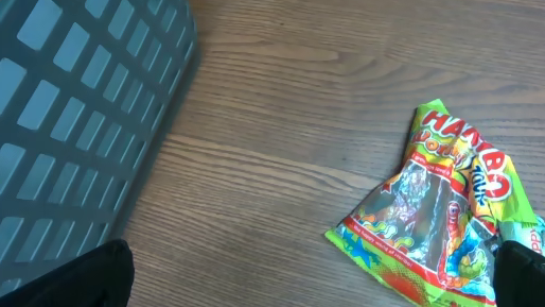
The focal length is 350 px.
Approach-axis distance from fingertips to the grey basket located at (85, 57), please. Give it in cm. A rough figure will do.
13cm.

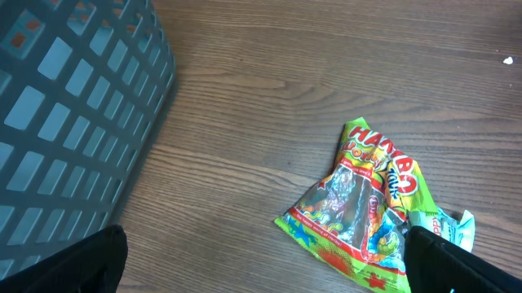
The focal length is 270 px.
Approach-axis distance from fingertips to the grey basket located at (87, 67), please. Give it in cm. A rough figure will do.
13cm.

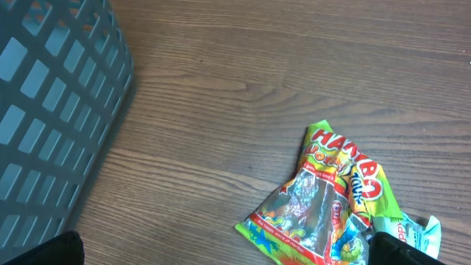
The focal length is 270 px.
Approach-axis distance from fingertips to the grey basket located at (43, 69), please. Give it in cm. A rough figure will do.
13cm.

